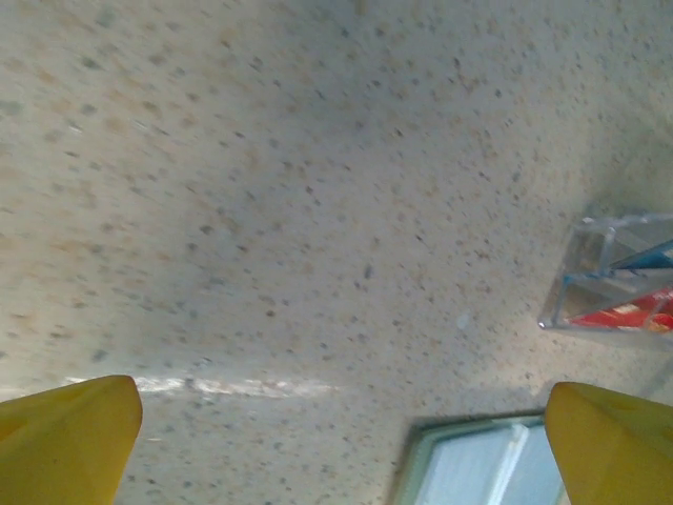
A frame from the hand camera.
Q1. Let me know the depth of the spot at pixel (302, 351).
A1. 15.6 centimeters from the camera.

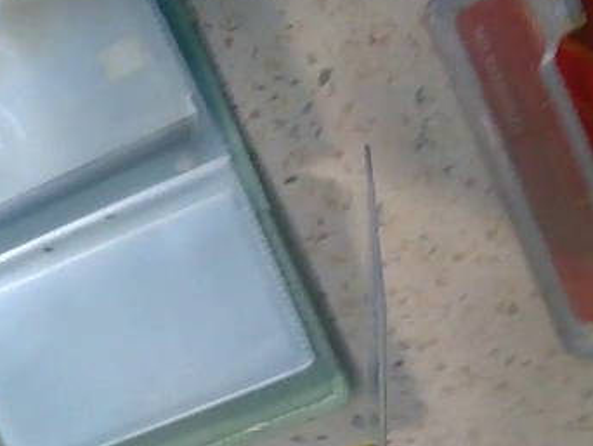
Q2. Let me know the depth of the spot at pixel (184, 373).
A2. 19.3 centimeters from the camera.

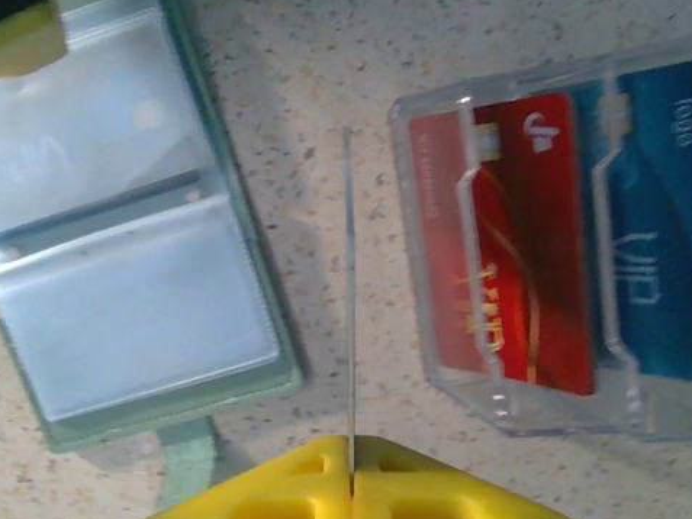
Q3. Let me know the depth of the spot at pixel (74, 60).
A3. 18.8 centimeters from the camera.

